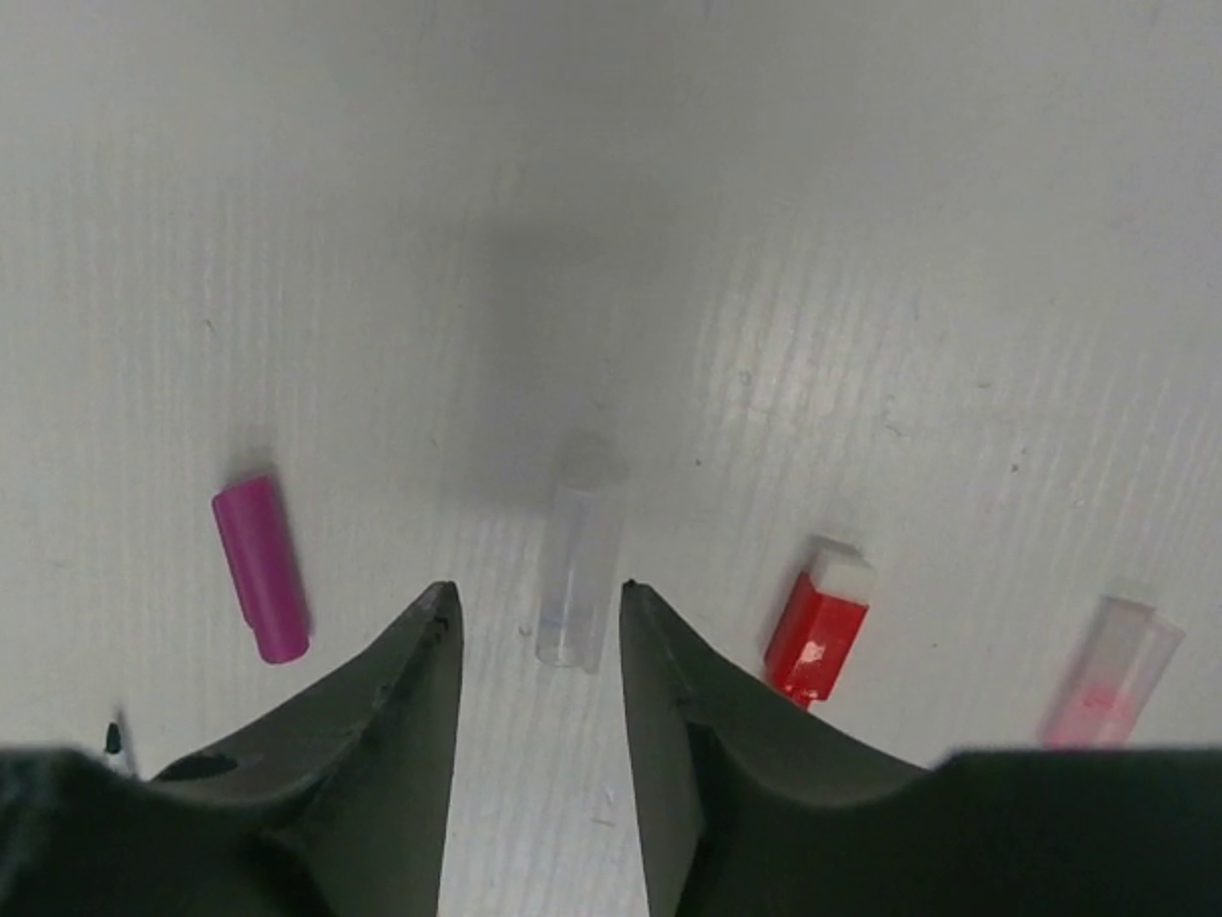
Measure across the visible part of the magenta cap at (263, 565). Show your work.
Real size ≈ 4.2 cm
Edges: (240, 483), (290, 659)
Size in pixels = √((290 - 240)² + (659 - 483)²) = 183 px
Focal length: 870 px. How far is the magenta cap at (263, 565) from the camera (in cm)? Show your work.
Depth = focal length × real size / size in pixels = 870 × 4.2 / 183 = 20.0 cm
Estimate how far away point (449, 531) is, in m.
0.190
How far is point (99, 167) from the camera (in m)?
0.171
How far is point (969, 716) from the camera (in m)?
0.197
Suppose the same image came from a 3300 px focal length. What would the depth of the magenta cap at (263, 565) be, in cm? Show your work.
Depth = focal length × real size / size in pixels = 3300 × 4.2 / 183 = 75.7 cm
